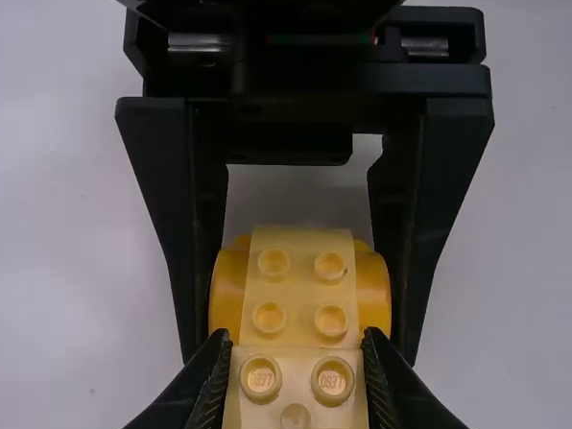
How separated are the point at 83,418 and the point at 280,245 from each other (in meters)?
0.088

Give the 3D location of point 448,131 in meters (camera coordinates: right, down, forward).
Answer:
(0.041, -0.021, 0.094)

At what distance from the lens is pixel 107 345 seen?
136mm

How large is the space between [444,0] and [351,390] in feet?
0.999

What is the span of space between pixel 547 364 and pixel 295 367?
10.0 centimetres

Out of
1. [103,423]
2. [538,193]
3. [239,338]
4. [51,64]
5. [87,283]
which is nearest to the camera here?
[239,338]

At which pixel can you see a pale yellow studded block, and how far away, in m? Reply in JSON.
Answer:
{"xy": [297, 390], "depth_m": 0.083}

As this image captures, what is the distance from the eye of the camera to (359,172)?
0.183 metres

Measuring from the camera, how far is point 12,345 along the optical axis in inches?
5.39

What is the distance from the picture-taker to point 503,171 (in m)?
0.181

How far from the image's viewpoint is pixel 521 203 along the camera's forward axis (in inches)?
6.67

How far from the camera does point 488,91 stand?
0.095 meters

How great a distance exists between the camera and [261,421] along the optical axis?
0.080 meters

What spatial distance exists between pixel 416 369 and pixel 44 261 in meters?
0.154

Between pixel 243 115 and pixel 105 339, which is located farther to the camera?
pixel 105 339

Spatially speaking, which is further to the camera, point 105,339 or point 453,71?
point 105,339

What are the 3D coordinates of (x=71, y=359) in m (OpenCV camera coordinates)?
(-0.077, 0.052, 0.134)

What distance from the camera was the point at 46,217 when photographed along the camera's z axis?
0.171 metres
